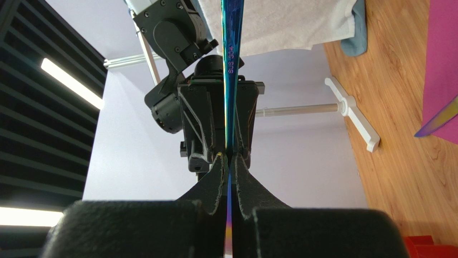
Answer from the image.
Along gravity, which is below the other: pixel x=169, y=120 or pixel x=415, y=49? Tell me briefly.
Pixel x=415, y=49 is lower.

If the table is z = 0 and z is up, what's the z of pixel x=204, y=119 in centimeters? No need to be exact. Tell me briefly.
It's 30 centimetres up.

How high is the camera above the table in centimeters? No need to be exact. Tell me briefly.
The camera is at 26 centimetres.

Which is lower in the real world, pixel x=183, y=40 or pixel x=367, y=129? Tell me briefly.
It's pixel x=367, y=129.

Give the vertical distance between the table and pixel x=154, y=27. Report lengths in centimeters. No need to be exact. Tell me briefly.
It's 36 centimetres up.

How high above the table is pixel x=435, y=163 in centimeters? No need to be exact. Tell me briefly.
It's 0 centimetres up.

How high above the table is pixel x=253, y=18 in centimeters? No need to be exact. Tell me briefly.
It's 25 centimetres up.

